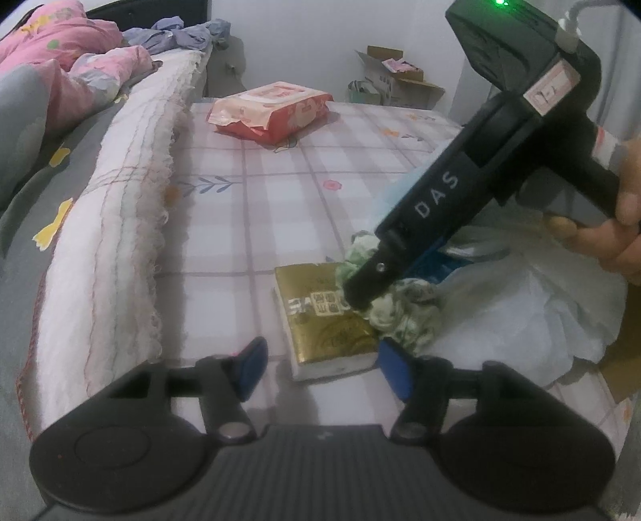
Farther one, the checked floral tabletop near (248, 225) or the white plastic bag near (541, 305)? Answer in a sentence.

Between the checked floral tabletop near (248, 225) and the white plastic bag near (541, 305), the one lying at greater depth is the checked floral tabletop.

Which is farther out, the green-and-white floral cloth near (401, 309) or point (226, 46)? Answer in a sentence.

When the green-and-white floral cloth near (401, 309) and point (226, 46) are compared by camera distance, the farther is point (226, 46).

How far away does the gold tissue pack near (325, 321) sit from the point where this was shot in millimeters? A rough figure will do. Answer in a sentence.

Relative to the camera, the gold tissue pack near (325, 321) sits at a depth of 171 mm.

